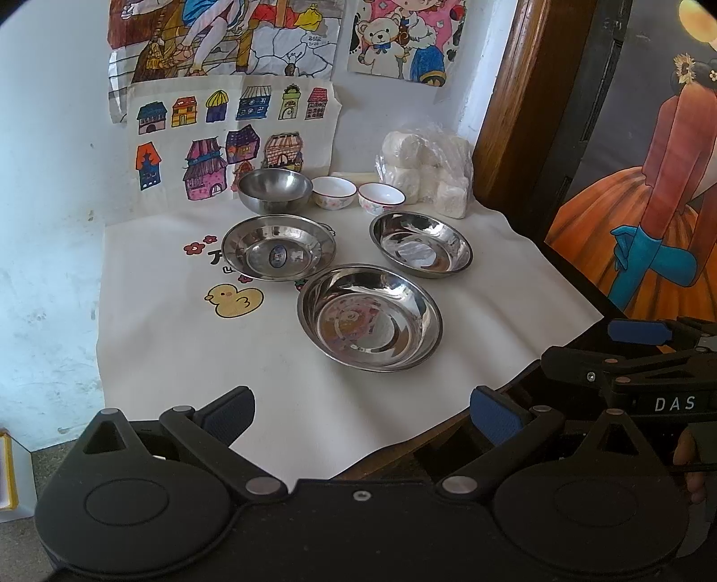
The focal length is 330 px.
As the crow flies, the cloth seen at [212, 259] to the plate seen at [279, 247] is 10.0cm.
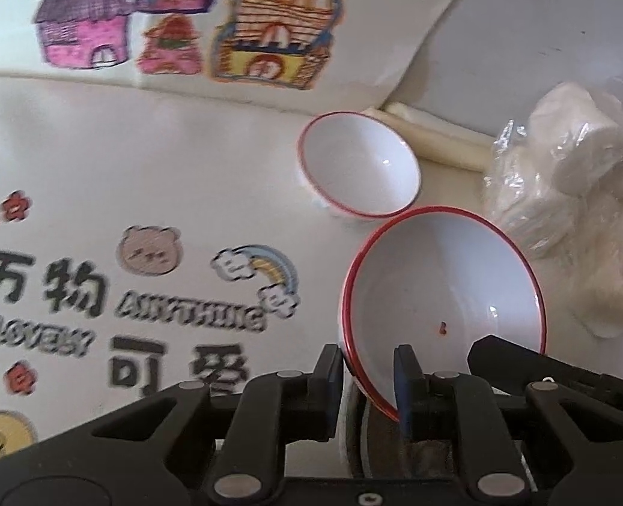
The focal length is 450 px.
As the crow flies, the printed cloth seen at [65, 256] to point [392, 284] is 19.9cm.
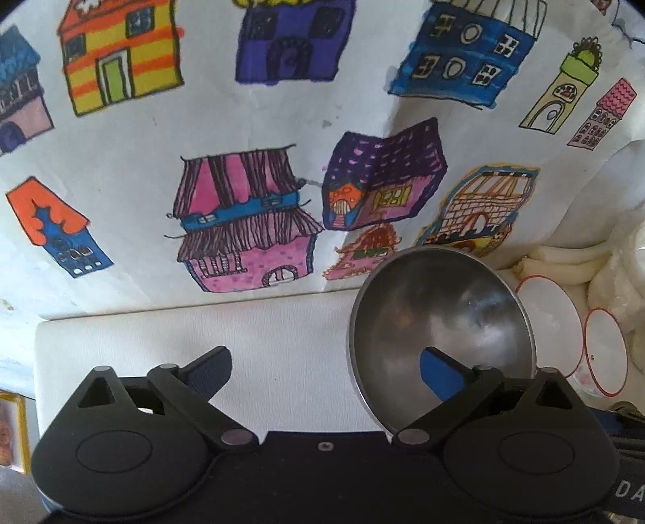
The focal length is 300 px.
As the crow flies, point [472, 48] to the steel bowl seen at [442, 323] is 15.5cm.
